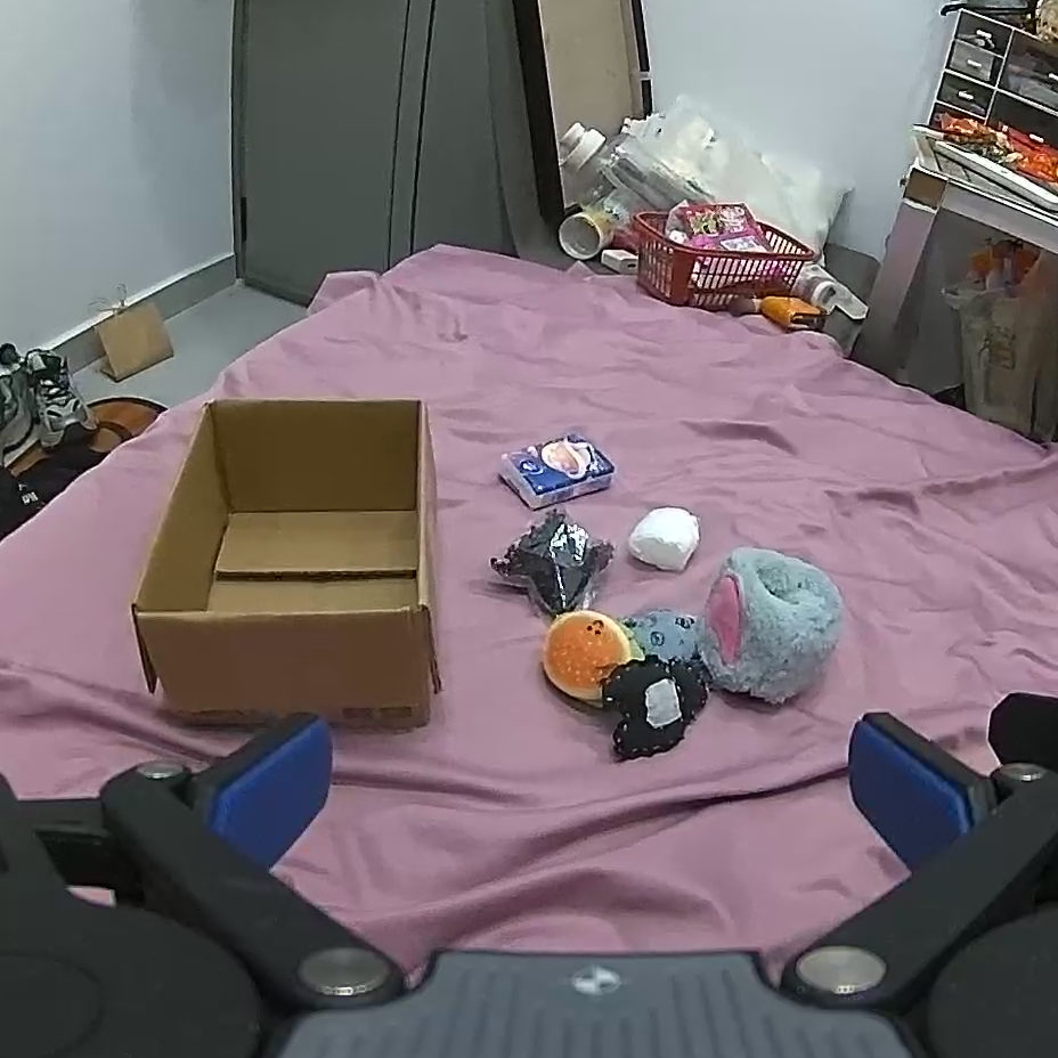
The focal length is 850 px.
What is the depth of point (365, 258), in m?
1.650
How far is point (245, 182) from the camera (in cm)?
166.5
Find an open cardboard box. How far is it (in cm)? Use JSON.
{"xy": [293, 582], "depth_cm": 52.7}
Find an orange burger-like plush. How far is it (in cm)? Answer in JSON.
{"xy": [586, 656], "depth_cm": 46.4}
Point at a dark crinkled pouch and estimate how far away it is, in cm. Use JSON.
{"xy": [552, 560], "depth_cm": 52.9}
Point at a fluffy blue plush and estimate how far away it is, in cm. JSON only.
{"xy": [774, 621], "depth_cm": 45.7}
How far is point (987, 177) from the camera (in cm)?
77.2
